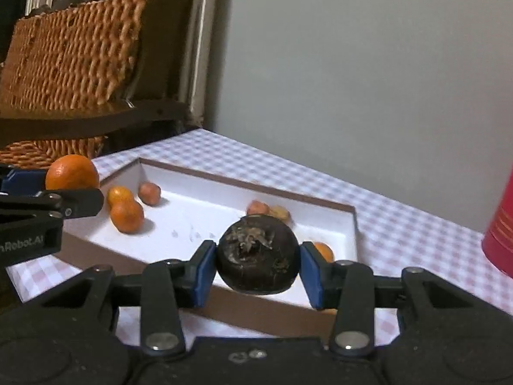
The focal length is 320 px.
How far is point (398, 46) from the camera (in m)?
0.538
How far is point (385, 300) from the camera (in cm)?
8.7
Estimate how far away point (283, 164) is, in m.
0.663
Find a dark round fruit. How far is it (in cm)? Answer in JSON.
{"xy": [258, 254], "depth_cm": 13.1}
